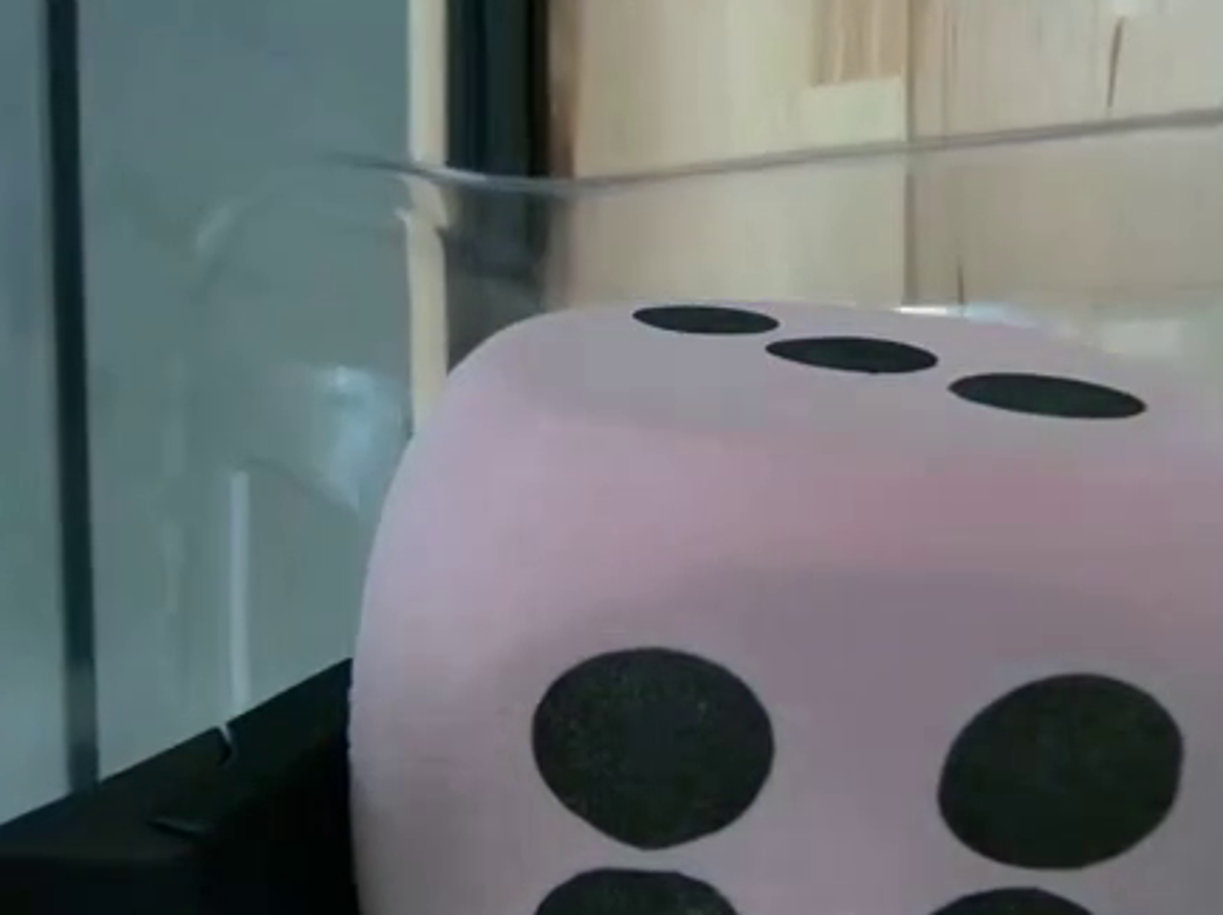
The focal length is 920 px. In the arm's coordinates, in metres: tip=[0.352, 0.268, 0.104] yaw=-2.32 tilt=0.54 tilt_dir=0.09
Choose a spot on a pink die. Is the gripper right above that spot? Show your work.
Pink die: at (843, 676)
Going straight down, the gripper lands at: (810, 656)
Error right in the picture ≈ 0.019 m
Error up in the picture ≈ 0.008 m (as if seen from straight overhead; perspective puts the point's pixel below the landing spot)
Picture right, in the arm's axes = (cos(yaw), sin(yaw)) = (cos(-2.32), sin(-2.32)) = (-0.681, -0.732)
Picture up, in the arm's axes = (-sin(yaw), cos(yaw)) = (0.732, -0.681)
Move = error right × picture right + error up × picture up = 0.019 × (-0.681, -0.732) + 0.008 × (0.732, -0.681) = (-0.007, -0.019) m
Goal = tip + move = (0.352, 0.268) + (-0.007, -0.019) = (0.345, 0.249) m
Length of the move = √((-0.007)² + (-0.019)²) = 0.02025 m
Lined up (within 0.02 m)? 0.02025 ≥ 0.02, so no
